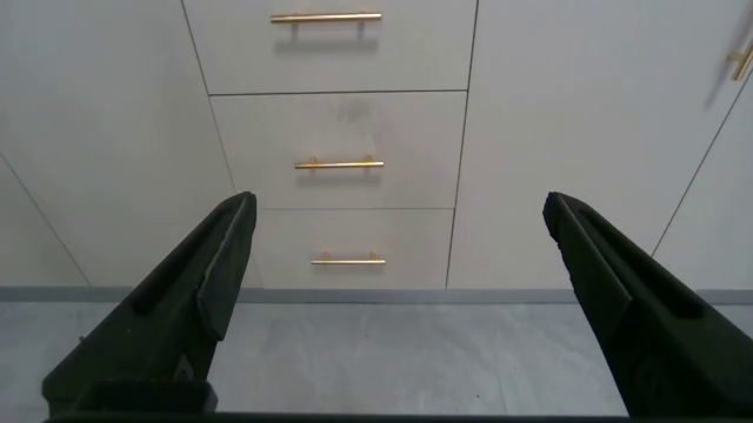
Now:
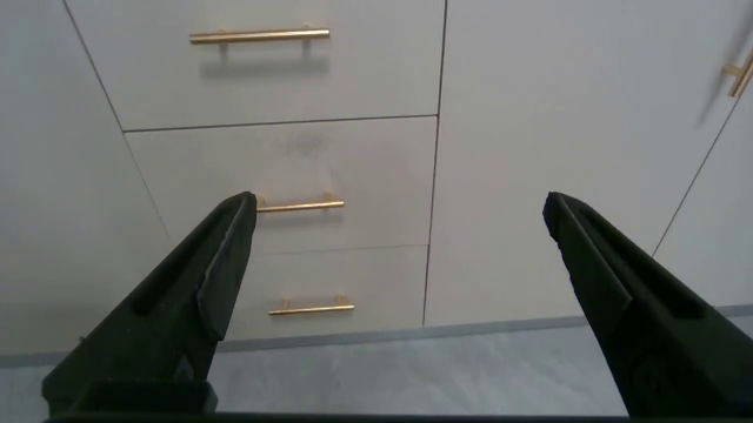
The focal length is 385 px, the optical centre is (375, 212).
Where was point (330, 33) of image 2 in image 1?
[381, 16]
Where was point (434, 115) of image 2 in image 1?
[464, 90]
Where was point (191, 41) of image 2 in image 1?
[271, 21]
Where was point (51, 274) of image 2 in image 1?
[137, 217]
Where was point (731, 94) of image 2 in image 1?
[734, 78]
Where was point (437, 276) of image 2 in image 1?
[460, 240]
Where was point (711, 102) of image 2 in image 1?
[718, 87]
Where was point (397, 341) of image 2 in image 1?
[421, 303]
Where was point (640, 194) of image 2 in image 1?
[651, 172]
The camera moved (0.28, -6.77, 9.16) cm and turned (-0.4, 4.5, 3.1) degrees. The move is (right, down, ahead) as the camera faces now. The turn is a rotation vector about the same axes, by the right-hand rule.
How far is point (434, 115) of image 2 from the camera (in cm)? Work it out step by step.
In image 1: (464, 90)
Lens distortion: small
With the camera's turn undone = (464, 90) rotated by (0.4, -4.5, -3.1) degrees = (426, 85)
Shift in y = 85 − 115 = -30 px
Pixels from centre = 85 − 212 = -127 px
Depth = (focal length × move down − pixels from centre × move ahead) ÷ shift = (385 × (-6.77) − (-127) × 9.16) ÷ (-30) = (-2606.45 − (-1163.32)) ÷ (-30) = -1443.13 ÷ (-30) = 48.1 cm
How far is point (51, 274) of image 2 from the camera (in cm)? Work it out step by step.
In image 1: (137, 217)
Lens distortion: small
With the camera's turn undone = (137, 217) rotated by (0.4, -4.5, -3.1) degrees = (94, 229)
Shift in y = 229 − 274 = -45 px
Pixels from centre = 229 − 212 = 17 px
Depth = (focal length × move down − pixels from centre × move ahead) ÷ shift = (385 × (-6.77) − 17 × 9.16) ÷ (-45) = (-2606.45 − 155.72) ÷ (-45) = -2762.17 ÷ (-45) = 61.4 cm
